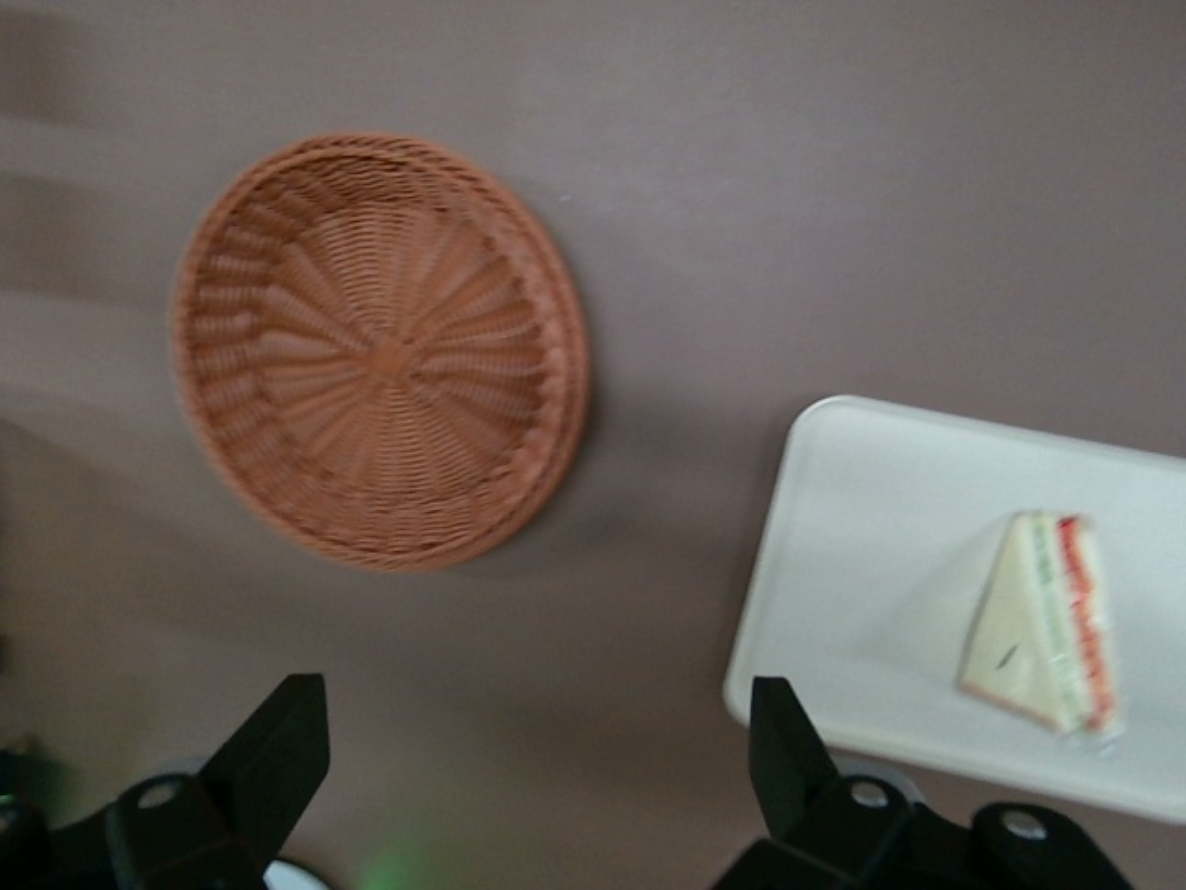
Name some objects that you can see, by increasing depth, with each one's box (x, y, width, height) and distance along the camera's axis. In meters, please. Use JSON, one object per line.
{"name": "white tray", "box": [725, 397, 461, 424], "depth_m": 0.516}
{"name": "round wicker basket", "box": [174, 134, 415, 437], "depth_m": 0.518}

